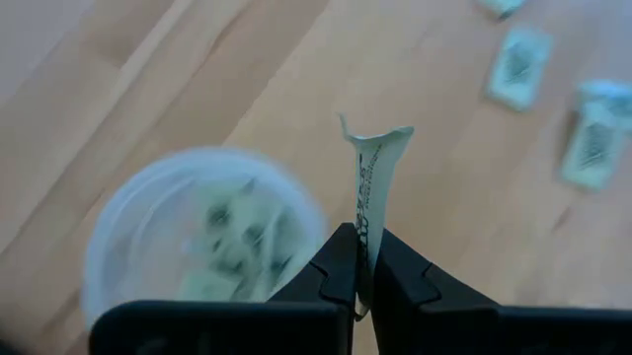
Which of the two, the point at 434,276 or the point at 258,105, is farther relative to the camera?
the point at 258,105

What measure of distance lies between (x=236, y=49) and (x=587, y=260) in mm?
305

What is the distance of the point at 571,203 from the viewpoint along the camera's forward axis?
0.787ft

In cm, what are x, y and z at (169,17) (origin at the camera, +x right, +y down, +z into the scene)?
(-11.2, -12.2, 23.7)

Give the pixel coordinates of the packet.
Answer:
[365, 213]

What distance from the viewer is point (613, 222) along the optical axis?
24.0 cm

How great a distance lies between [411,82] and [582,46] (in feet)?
0.476

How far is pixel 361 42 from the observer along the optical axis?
24.3 cm

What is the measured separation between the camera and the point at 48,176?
8.65 inches

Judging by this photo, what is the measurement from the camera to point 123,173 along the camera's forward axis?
22.3 cm

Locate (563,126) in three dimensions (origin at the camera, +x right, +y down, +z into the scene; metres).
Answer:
(0.190, -0.042, 0.246)

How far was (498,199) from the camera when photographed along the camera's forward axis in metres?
0.237

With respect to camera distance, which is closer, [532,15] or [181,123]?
[181,123]

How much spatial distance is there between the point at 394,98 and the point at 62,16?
0.251m

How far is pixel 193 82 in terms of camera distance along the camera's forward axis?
0.233 m

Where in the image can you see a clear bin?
[197, 246]

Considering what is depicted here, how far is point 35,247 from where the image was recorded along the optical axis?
214 millimetres

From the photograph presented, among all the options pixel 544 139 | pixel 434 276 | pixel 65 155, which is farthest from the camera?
pixel 544 139

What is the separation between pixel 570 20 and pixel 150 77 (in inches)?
13.04
